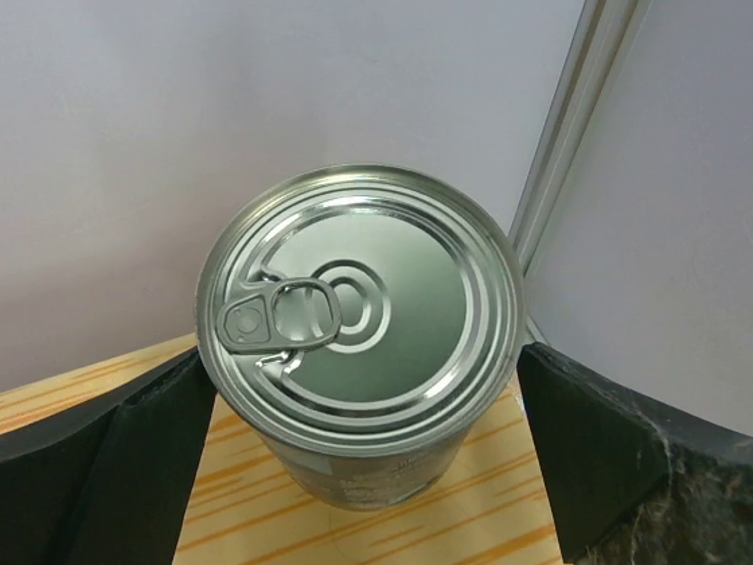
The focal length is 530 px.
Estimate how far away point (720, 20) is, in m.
0.300
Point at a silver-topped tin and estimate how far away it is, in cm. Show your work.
Pixel: (362, 315)
Edges: (252, 425), (483, 212)
Size in pixels = √((483 − 252)² + (425 − 212)²) = 314 px
Physical size ≈ 7.6 cm
Distance = focal length × physical size / size in pixels = 530 × 7.6 / 314 = 12.8 cm
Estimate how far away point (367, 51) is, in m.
0.326
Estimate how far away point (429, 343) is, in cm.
12.1
